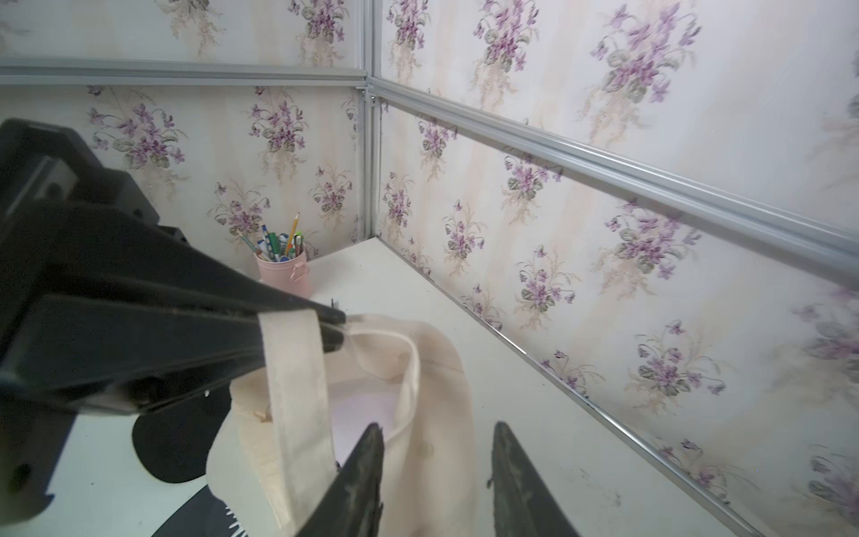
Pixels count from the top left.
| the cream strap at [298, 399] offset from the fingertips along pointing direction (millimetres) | 7 |
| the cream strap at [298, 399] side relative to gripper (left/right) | left |
